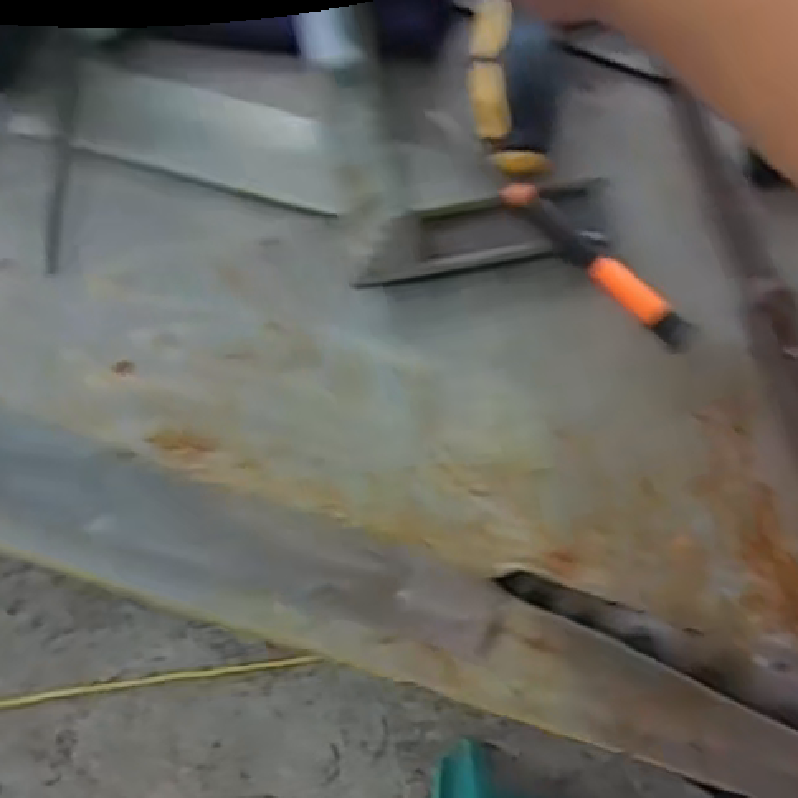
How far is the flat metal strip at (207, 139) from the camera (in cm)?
43.6
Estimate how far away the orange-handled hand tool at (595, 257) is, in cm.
42.2
